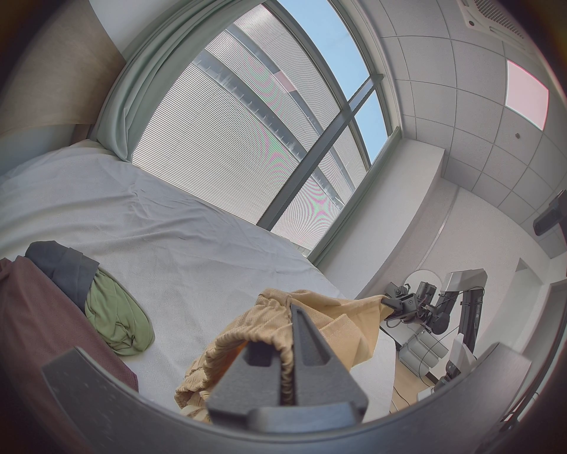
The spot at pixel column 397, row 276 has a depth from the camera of 2.10m.
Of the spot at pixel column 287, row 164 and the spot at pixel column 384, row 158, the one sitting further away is the spot at pixel column 384, row 158.
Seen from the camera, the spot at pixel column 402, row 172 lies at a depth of 1.93m.
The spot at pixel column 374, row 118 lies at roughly 1.77m from the camera.
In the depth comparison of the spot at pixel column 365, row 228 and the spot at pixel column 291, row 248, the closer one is the spot at pixel column 291, row 248.
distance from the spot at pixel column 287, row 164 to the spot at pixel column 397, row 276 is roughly 2.41m
